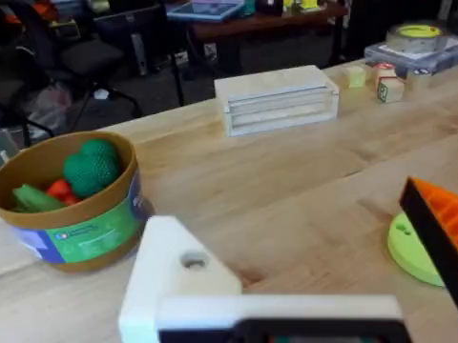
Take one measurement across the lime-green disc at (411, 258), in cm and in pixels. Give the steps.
Physical size ~ 6.3 cm
Edges: (392, 222), (424, 281)
Size in pixels = sqrt((424 - 392)**2 + (281 - 222)**2) = 67 px
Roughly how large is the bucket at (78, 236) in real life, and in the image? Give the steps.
Physical size ~ 15.4 cm
Edges: (52, 139), (85, 271)
Size in pixels = sqrt((85 - 52)**2 + (271 - 139)**2) = 136 px
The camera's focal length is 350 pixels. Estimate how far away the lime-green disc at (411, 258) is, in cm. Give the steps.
Distance = focal length * physical size / size in pixels = 350 * 6.3 / 67 = 32.9 cm
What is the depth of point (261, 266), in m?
0.35
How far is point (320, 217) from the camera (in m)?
0.40
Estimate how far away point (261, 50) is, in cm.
329.4
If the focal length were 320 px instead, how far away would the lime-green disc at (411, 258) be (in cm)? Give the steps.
Distance = focal length * physical size / size in pixels = 320 * 6.3 / 67 = 30.1 cm
